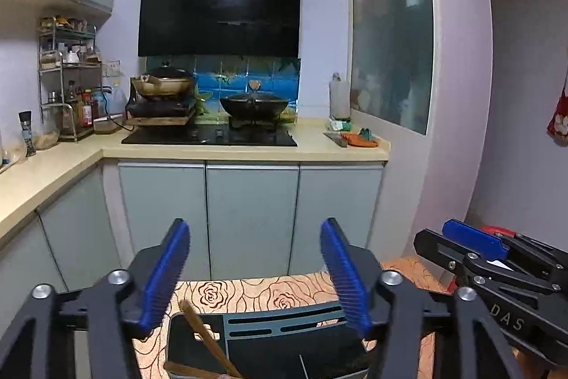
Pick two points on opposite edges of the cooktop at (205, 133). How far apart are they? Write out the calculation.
Physical size ≈ 75.3 cm
Edges: (132, 133), (291, 135)
Apparent size = √((291 - 132)² + (135 - 133)²) = 159 px
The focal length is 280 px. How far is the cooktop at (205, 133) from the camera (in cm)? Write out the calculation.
Depth = focal length × physical size / apparent size = 280 × 75.3 / 159 = 132.6 cm
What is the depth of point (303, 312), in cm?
25.0
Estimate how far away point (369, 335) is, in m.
0.062
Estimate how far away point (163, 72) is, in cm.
115.1
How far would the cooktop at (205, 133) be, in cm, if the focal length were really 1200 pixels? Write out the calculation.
Depth = focal length × physical size / apparent size = 1200 × 75.3 / 159 = 568.3 cm
